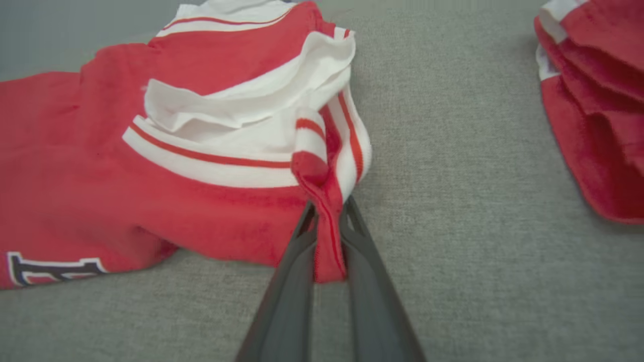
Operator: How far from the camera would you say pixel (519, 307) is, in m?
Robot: 0.09 m
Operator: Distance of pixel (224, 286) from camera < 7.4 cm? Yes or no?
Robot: no
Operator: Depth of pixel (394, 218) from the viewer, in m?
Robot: 0.11 m
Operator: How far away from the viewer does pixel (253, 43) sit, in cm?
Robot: 20 cm
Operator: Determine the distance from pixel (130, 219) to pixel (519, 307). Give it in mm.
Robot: 170 mm
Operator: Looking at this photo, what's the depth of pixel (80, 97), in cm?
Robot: 19 cm
